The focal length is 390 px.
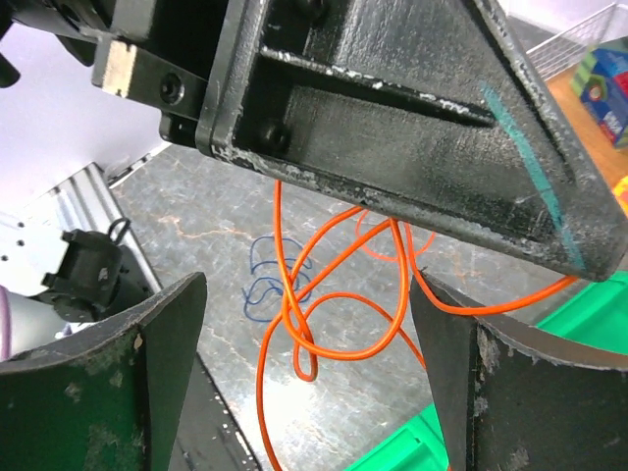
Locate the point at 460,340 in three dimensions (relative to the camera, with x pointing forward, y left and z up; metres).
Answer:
(0.103, -0.040, -0.028)

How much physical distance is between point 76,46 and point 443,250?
0.40m

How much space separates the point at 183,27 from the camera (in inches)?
3.22

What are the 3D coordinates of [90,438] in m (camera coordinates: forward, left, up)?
(0.073, 0.043, -0.039)

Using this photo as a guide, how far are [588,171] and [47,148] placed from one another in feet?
2.41

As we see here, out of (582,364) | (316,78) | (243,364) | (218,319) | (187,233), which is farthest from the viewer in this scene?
(187,233)

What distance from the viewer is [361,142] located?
8.6 centimetres

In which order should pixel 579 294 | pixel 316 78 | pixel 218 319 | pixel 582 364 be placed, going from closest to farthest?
1. pixel 582 364
2. pixel 316 78
3. pixel 579 294
4. pixel 218 319

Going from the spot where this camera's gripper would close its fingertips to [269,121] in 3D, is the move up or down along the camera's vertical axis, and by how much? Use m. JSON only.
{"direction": "up", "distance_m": 0.045}

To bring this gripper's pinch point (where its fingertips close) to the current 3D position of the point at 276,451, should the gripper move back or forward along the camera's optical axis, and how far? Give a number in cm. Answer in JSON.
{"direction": "forward", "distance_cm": 24.1}

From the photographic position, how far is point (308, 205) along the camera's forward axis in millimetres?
531

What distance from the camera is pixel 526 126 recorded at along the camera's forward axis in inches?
2.89

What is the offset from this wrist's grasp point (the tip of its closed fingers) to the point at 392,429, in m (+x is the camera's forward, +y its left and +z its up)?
(0.229, -0.081, -0.174)

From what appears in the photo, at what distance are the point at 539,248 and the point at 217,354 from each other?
434mm

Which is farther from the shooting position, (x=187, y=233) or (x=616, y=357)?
(x=187, y=233)

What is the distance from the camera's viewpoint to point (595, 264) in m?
0.07

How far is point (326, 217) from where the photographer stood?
516 millimetres

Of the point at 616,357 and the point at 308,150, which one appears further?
the point at 308,150

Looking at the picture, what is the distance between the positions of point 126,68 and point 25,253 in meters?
0.37

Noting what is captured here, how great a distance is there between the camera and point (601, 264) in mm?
72

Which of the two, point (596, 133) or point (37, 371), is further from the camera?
point (596, 133)

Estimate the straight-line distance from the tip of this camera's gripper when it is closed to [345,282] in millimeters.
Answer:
320

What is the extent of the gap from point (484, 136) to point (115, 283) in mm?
443

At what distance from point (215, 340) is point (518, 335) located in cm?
42.4

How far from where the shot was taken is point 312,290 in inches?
18.47

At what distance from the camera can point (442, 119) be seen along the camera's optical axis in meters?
0.08

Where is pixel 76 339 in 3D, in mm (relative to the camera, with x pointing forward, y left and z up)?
(87, 54, -24)
